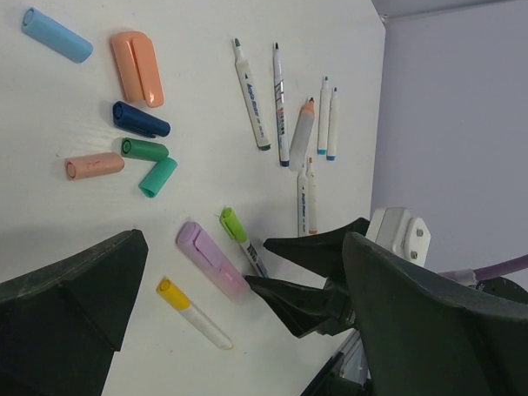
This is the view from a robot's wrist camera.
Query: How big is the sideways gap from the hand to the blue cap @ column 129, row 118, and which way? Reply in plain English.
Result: Seen from the wrist camera, the blue cap @ column 129, row 118 is offset from the fingertips by 72 millimetres left.
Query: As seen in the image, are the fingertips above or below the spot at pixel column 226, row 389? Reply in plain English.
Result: The fingertips appear above the spot at pixel column 226, row 389 in the image.
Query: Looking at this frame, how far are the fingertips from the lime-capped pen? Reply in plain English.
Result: The distance separating the lime-capped pen from the fingertips is 163 millimetres.
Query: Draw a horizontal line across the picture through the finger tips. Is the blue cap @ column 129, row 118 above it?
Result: Yes.
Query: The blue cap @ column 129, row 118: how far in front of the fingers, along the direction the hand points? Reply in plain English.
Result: The forward distance from the fingertips along the gripper's pointing direction to the blue cap @ column 129, row 118 is 86 millimetres.
